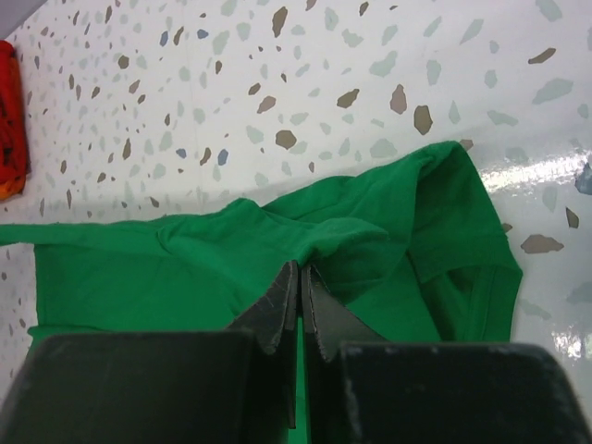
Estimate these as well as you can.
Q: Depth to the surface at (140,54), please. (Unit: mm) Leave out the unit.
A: 402
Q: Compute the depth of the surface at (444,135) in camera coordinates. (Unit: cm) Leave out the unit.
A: 24.3
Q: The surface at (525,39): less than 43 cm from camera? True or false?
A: True.
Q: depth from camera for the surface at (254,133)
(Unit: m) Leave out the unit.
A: 0.323
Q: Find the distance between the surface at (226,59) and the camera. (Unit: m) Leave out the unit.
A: 0.339
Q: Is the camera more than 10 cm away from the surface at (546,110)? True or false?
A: True.
